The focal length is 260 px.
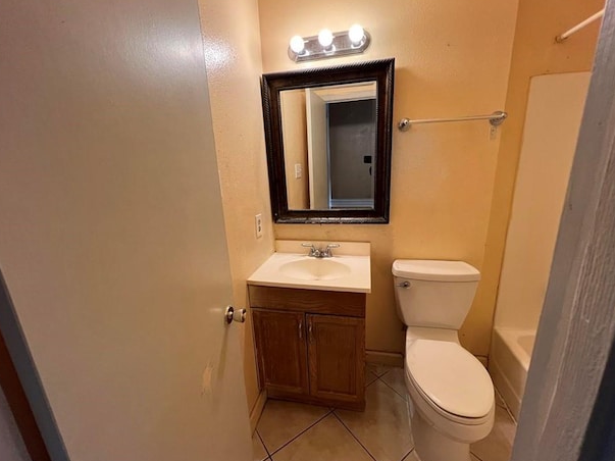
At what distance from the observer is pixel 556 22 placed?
1.27 m

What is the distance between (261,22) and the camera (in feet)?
4.97

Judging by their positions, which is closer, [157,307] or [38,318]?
[38,318]

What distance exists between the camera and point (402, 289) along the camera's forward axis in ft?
4.99

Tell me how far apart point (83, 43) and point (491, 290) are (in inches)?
80.4

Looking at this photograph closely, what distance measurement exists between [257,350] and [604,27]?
5.31ft

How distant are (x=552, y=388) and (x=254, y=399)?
4.98 feet

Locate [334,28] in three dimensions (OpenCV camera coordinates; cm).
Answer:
(15, -111, 145)

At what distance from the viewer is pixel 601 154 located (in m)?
0.26

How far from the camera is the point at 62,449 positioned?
0.41 metres

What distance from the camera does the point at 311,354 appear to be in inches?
56.4

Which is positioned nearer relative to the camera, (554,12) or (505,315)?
(554,12)

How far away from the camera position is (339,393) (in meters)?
1.47

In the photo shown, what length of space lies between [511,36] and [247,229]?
1.65 metres

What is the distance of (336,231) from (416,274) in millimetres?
546

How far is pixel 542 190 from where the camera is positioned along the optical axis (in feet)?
4.77

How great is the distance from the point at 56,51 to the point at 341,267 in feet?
4.65

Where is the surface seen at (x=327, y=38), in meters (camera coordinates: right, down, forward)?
(0.11, -1.01, 1.40)

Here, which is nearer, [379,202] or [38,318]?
[38,318]

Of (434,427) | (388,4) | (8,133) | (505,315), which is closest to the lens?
(8,133)

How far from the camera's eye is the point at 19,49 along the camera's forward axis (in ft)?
1.16

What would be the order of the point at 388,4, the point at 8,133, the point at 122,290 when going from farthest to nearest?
the point at 388,4 → the point at 122,290 → the point at 8,133

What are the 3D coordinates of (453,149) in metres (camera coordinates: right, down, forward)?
(0.82, -0.45, 1.47)
